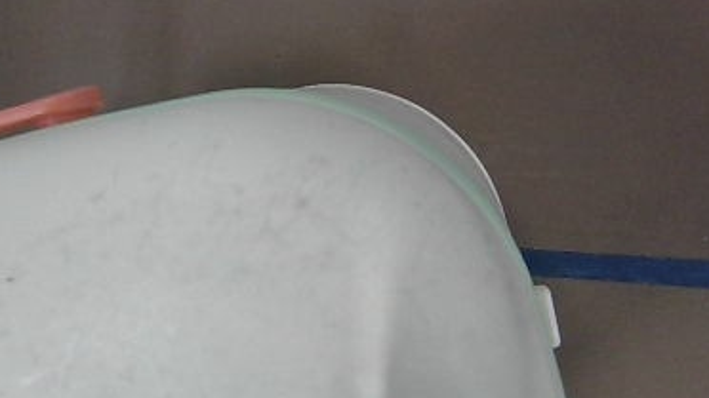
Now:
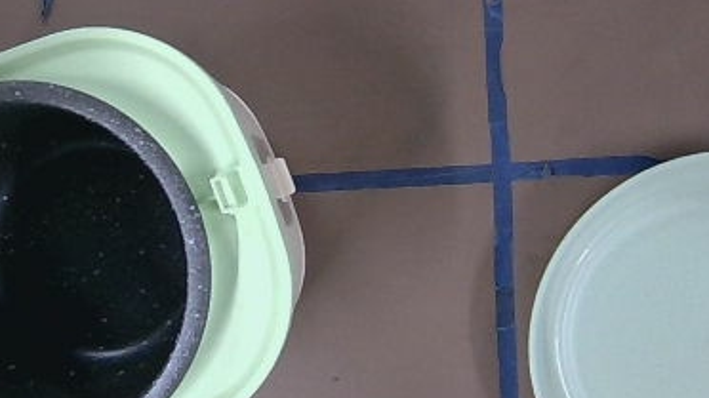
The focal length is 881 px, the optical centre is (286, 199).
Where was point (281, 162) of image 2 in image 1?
[548, 285]
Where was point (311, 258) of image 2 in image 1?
hidden
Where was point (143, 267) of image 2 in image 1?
hidden
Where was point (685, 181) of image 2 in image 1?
out of view
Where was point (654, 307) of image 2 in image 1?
out of view
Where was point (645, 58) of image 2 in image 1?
out of view
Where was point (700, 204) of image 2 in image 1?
out of view
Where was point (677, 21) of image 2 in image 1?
out of view
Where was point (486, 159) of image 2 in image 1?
out of view
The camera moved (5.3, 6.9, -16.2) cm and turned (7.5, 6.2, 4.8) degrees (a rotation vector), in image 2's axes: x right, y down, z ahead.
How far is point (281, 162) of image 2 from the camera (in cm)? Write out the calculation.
In image 1: (548, 285)
Lens distortion: small
Without the rotation = (548, 285) rotated by (-7.5, -6.2, -4.8) degrees = (462, 381)
Shift in y = 381 - 162 = 219 px
Pixels from centre = 381 - 199 = 182 px
Depth = (focal length · move down - pixels from centre · move ahead) / shift = (881 · 6.9 - 182 · (-16.2)) / 219 = (6078.9 - (-2948.4)) / 219 = 9027.3 / 219 = 41.2 cm
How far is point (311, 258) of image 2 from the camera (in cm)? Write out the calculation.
In image 1: hidden, so can't triangulate
Depth by eye ≈ 49.0 cm
